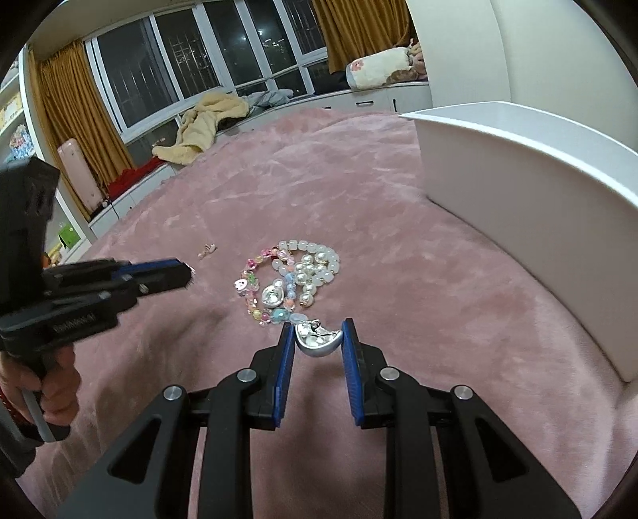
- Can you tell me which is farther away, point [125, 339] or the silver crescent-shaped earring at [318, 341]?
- Point [125, 339]
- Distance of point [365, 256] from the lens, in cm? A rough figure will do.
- 21 centimetres
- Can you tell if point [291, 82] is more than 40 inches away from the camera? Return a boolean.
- True
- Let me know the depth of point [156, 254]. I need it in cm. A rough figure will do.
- 31 centimetres
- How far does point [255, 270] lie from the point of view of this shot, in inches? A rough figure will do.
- 9 inches
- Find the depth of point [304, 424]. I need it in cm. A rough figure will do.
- 12 centimetres
